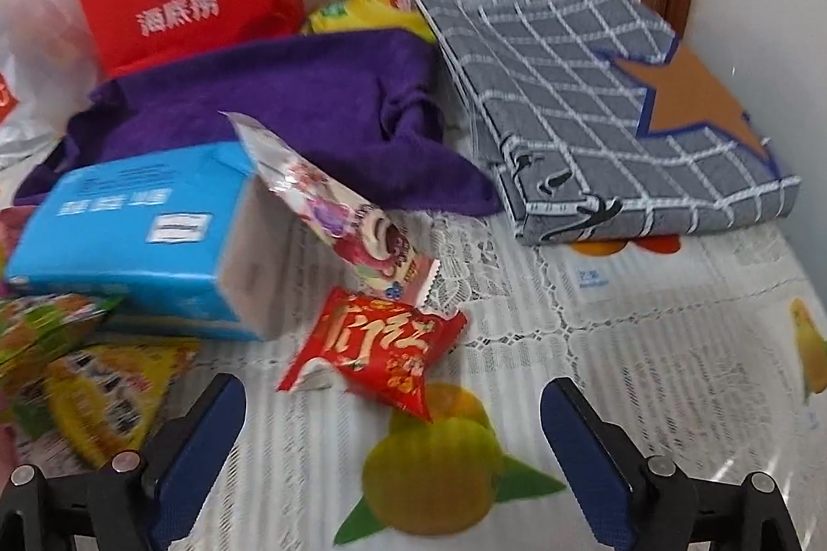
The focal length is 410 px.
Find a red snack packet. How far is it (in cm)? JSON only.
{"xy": [382, 346], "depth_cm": 14.9}
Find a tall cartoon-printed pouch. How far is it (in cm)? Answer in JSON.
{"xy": [360, 233], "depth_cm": 17.1}
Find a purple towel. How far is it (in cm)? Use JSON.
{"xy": [349, 100], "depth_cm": 29.5}
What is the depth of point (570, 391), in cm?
9.4
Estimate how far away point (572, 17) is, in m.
0.315
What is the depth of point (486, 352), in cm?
17.0
